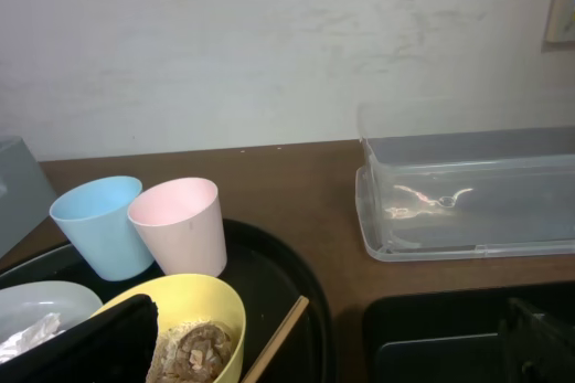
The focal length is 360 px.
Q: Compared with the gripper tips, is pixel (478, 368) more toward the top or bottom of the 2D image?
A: Pixel (478, 368) is nearer the bottom of the 2D image than the gripper tips.
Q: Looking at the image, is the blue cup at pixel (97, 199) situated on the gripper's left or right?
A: Going by the photo, left.
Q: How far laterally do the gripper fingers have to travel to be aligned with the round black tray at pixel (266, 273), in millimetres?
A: For the round black tray at pixel (266, 273): 57 mm to the left.
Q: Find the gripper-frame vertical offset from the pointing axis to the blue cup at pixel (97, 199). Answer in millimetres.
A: The gripper's vertical error to the blue cup at pixel (97, 199), expressed in its own frame, is 93 mm down.
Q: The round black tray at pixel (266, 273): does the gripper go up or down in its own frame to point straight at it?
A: In the tool frame, the vertical direction toward the round black tray at pixel (266, 273) is down.
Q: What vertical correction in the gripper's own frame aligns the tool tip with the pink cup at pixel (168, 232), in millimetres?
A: The TCP, moving up or down in the gripper's own frame to center on the pink cup at pixel (168, 232), needs to go 85 mm down.
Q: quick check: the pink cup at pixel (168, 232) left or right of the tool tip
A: Easy: left.
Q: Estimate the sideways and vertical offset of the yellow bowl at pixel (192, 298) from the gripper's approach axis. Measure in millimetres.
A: Aligning the claw with the yellow bowl at pixel (192, 298) in the tool frame takes 107 mm to the left and 131 mm down.
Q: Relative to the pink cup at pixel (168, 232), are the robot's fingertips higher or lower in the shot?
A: In the shot, the robot's fingertips appear lower than the pink cup at pixel (168, 232).
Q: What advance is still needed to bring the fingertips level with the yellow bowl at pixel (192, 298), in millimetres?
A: Roughly 148 mm.
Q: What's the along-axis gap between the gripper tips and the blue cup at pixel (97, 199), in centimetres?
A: Still 24.7 cm.
